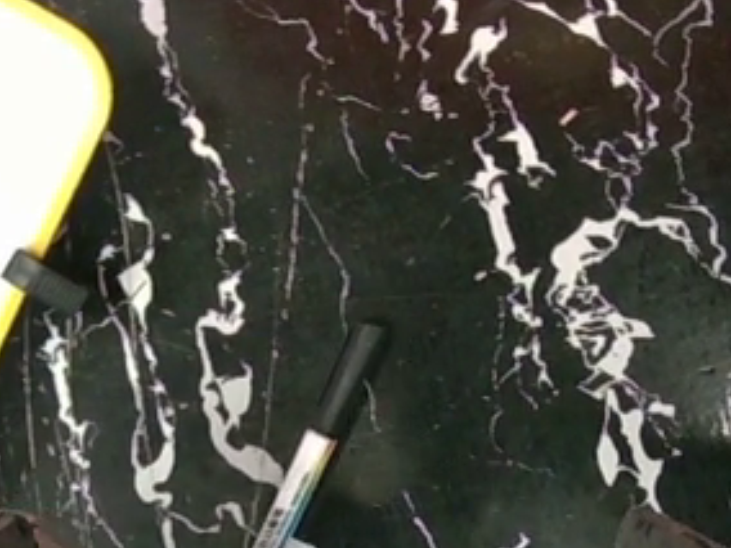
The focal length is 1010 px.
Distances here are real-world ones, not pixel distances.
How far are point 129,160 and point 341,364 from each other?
12.4cm

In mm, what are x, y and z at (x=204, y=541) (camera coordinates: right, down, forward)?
(-61, 101, 372)

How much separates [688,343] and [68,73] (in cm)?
23.0

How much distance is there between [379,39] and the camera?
0.37 metres

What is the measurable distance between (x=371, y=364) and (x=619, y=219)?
94 millimetres

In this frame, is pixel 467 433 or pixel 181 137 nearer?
pixel 467 433

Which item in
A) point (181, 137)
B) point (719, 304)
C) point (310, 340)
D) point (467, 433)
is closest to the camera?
point (719, 304)

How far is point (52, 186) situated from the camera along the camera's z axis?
0.37 metres

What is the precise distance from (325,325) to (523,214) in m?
0.08

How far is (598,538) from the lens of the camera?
1.040 feet

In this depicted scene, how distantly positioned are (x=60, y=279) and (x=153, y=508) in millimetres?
94

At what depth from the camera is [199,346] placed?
0.38 meters

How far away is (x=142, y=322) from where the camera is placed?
394 millimetres

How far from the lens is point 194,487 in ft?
1.24

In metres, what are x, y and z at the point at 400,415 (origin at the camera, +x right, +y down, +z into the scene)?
(0.012, 0.049, 0.348)

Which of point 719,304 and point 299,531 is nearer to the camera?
point 719,304

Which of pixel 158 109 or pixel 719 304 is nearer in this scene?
pixel 719 304

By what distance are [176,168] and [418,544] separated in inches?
6.71

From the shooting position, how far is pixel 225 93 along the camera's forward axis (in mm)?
390

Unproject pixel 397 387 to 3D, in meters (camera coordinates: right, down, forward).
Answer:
(0.011, 0.040, 0.349)

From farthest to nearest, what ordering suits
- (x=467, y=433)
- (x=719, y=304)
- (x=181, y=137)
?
(x=181, y=137) → (x=467, y=433) → (x=719, y=304)

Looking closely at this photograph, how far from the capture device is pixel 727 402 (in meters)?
0.31

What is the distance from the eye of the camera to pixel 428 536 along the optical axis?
339 millimetres
